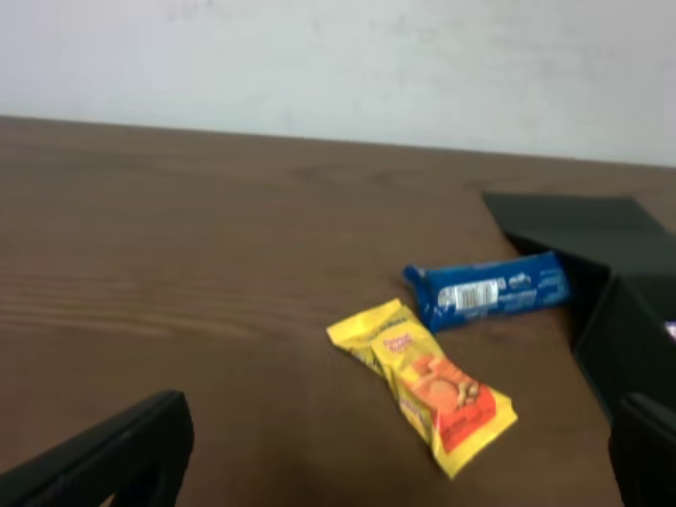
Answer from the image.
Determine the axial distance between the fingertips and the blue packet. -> 8.6 inches
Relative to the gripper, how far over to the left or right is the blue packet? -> 2.0 inches to the right
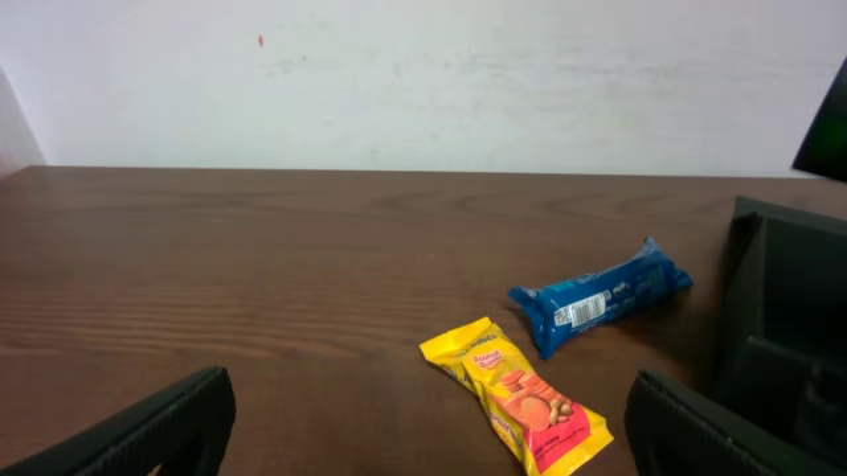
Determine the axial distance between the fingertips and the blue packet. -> 7.5 inches
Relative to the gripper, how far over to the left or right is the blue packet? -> 4.5 inches to the right
